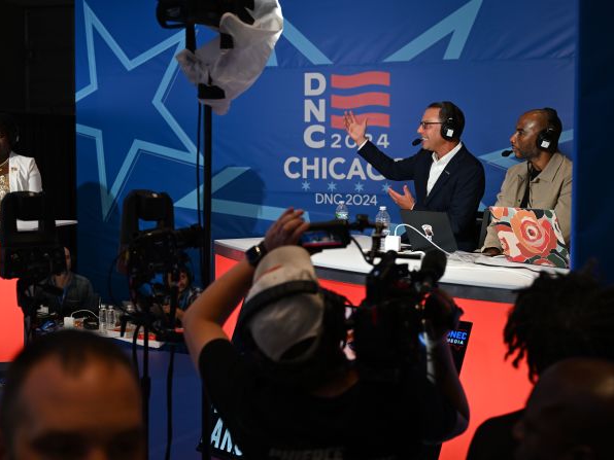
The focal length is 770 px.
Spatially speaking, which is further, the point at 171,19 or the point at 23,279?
the point at 23,279

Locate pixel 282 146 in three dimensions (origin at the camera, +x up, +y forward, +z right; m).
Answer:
(0.65, 6.01, -0.19)

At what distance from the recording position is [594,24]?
199 cm

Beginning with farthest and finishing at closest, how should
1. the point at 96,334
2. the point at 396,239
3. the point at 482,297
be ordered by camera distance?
the point at 396,239 → the point at 482,297 → the point at 96,334

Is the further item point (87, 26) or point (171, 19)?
point (87, 26)

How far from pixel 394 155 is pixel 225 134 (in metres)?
1.40

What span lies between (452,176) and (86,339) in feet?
12.3

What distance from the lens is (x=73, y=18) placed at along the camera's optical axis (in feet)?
30.2

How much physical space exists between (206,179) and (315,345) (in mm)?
1090

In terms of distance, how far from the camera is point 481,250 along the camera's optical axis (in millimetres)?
3656

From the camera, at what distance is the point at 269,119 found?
237 inches

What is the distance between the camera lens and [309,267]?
120 cm

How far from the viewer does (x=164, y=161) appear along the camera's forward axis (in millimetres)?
6374

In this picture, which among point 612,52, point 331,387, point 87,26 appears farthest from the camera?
point 87,26

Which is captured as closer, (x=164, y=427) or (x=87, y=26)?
(x=164, y=427)

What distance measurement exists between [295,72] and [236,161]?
2.78 ft

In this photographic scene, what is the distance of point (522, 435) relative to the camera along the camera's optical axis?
0.98 metres

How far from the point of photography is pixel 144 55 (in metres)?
6.34

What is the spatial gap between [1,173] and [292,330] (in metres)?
4.59

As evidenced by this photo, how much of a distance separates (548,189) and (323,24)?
2.35 metres

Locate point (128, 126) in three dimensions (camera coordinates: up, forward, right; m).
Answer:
(0.87, 6.47, -1.50)

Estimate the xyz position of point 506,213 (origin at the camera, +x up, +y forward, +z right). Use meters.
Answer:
(0.07, 3.21, 0.82)

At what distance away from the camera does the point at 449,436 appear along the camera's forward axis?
54.9 inches
